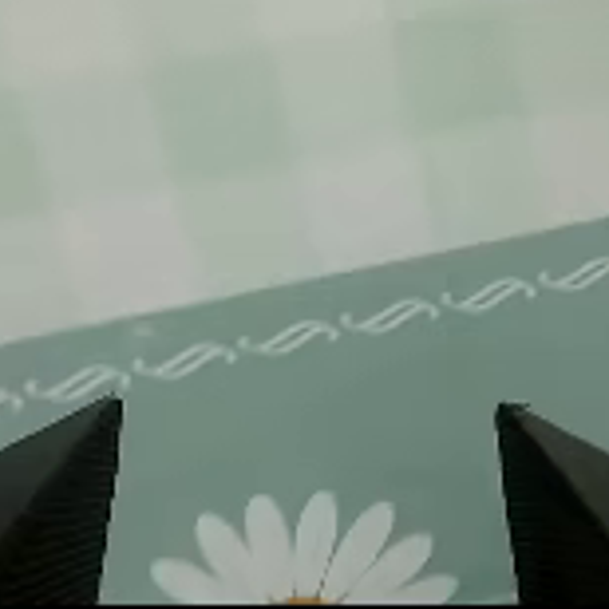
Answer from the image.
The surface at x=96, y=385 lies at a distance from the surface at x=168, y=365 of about 24 mm.
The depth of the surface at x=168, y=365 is 313 mm.
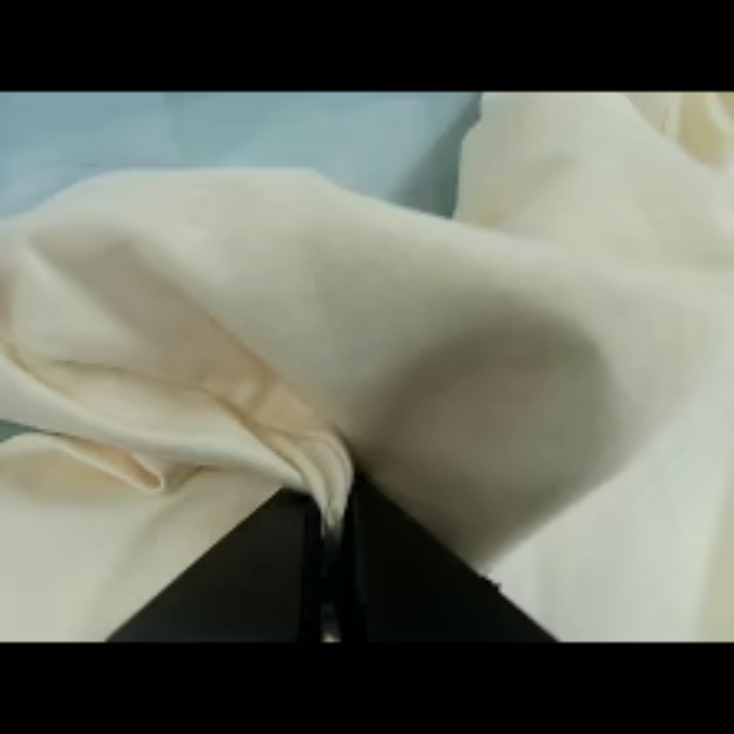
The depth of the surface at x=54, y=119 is 166 mm.
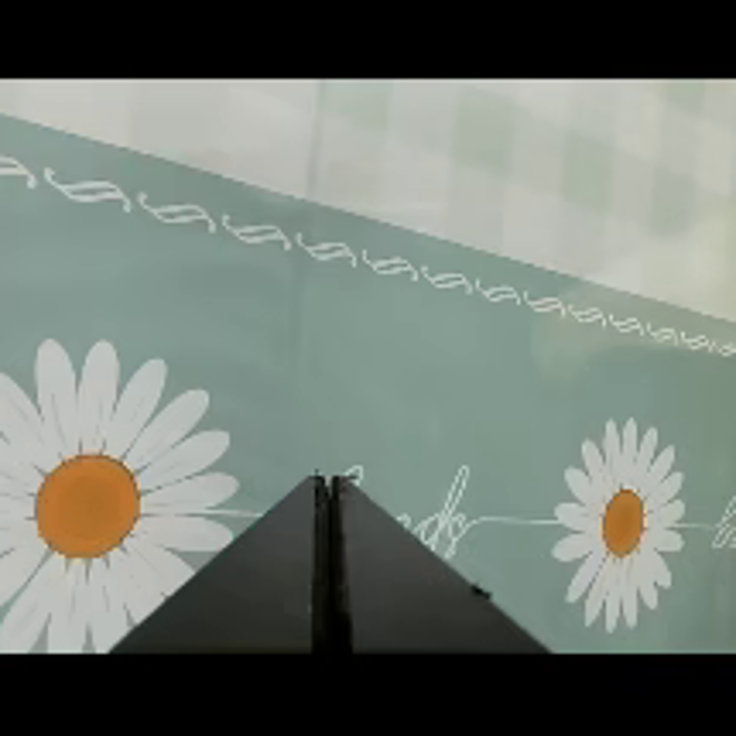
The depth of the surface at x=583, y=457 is 462 mm.
